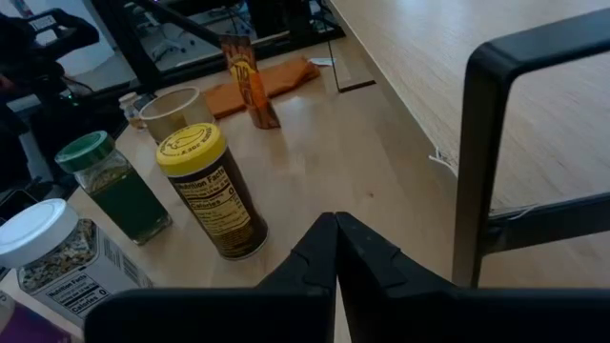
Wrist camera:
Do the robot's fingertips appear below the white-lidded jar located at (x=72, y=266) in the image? no
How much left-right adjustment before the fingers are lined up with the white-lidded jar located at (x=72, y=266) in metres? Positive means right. -0.157
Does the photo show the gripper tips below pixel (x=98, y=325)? no
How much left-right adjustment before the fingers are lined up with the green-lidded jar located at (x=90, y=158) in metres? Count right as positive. -0.191
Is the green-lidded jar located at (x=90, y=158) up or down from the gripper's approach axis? down
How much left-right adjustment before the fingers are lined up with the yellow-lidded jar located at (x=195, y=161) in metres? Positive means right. -0.085
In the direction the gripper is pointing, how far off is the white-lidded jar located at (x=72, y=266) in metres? 0.062
